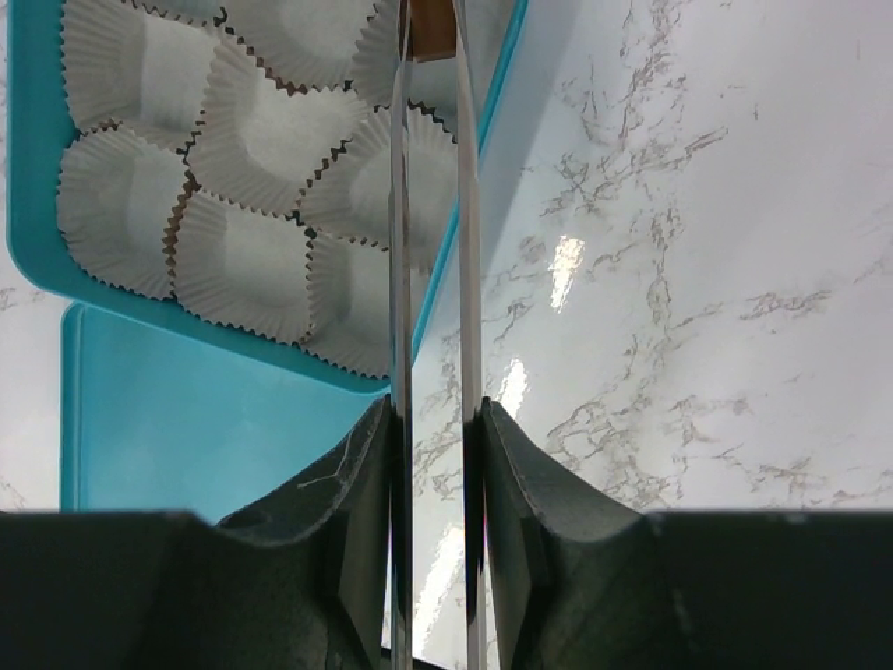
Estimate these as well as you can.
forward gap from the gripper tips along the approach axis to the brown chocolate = 10.7 centimetres
